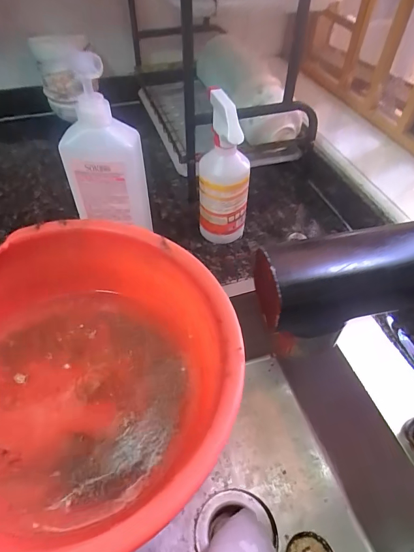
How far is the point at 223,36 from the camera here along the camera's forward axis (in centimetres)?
76.6

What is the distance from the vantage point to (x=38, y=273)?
45.2cm

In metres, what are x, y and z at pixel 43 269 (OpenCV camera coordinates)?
(-0.200, -0.008, 0.452)

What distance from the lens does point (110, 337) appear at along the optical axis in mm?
441

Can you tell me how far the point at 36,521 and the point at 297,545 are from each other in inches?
13.80

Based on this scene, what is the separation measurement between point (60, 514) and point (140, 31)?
0.82m

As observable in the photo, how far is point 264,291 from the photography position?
52.8cm

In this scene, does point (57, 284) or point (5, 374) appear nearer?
point (5, 374)

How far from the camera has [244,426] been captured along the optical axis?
1.981ft

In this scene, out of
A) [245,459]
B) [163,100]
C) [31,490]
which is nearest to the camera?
[31,490]

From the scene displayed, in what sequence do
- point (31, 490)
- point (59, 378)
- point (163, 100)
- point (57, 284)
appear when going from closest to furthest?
point (31, 490) → point (59, 378) → point (57, 284) → point (163, 100)

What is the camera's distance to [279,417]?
61.3 cm

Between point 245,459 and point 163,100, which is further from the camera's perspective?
point 163,100

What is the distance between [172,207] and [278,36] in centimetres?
51.2

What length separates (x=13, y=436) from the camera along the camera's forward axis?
0.38m

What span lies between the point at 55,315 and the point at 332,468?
0.46 meters

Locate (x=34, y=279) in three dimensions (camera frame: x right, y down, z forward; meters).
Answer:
(-0.212, 0.004, 0.453)

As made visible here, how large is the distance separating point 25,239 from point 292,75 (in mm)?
466

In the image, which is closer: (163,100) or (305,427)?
(305,427)

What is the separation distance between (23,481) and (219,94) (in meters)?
0.48

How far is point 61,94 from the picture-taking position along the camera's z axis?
0.69 m

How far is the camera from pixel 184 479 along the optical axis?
273mm

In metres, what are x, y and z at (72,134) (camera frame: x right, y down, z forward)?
(-0.144, -0.150, 0.393)
